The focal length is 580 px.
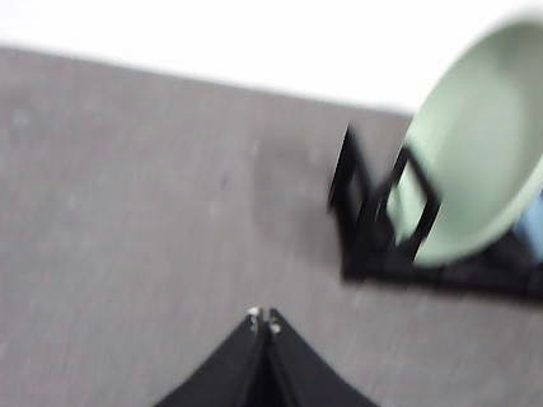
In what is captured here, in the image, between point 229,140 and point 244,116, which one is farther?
point 244,116

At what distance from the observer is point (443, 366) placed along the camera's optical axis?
38.5 centimetres

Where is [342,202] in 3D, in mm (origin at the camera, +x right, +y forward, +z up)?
(62, 506, 1)

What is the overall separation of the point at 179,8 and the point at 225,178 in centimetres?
30.5

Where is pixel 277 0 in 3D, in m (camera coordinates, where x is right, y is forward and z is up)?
(0.008, 0.743, 0.259)

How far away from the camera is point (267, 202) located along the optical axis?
53.1cm

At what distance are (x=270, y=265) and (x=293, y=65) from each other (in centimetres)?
41.1

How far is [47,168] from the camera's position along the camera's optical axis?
1.679 ft

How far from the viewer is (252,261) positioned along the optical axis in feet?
1.47

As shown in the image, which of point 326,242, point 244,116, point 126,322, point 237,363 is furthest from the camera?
point 244,116

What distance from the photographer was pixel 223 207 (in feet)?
1.67

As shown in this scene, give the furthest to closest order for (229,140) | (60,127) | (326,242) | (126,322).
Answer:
(229,140)
(60,127)
(326,242)
(126,322)

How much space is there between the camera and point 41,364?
1.069ft

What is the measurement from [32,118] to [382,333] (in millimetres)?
413

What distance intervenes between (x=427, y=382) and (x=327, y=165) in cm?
29.8

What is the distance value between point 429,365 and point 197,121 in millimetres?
392

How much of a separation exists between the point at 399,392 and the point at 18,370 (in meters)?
0.23

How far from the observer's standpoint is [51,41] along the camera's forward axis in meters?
0.76

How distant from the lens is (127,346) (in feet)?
1.15

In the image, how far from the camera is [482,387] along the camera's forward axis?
0.38 m

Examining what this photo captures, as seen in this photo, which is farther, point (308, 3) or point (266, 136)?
point (308, 3)

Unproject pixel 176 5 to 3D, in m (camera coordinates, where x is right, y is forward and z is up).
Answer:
(-0.122, 0.744, 0.254)

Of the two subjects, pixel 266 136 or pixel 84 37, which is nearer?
pixel 266 136
